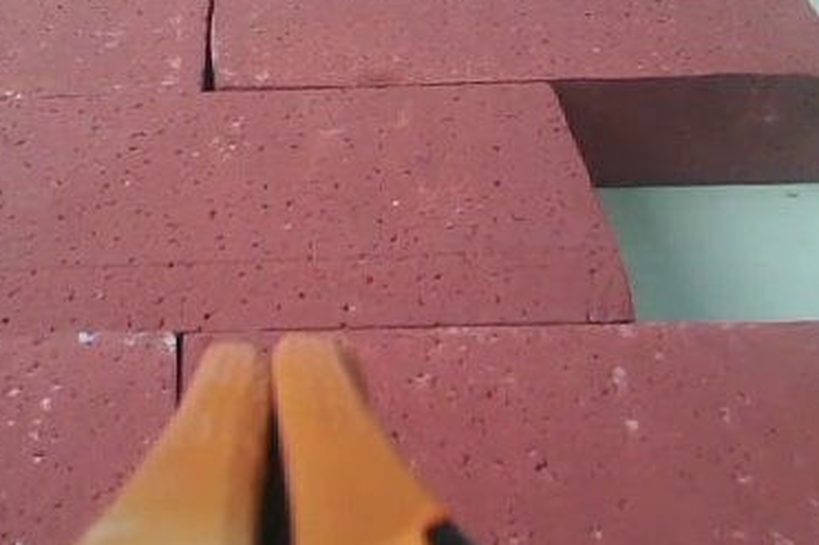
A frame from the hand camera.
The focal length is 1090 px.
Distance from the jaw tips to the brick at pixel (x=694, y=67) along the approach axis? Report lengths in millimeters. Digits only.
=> 278
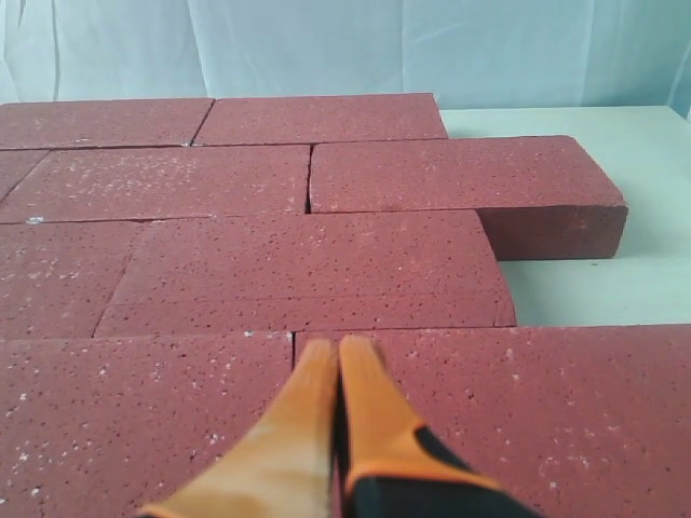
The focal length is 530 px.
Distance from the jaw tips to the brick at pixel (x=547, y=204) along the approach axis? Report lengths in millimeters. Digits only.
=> 274
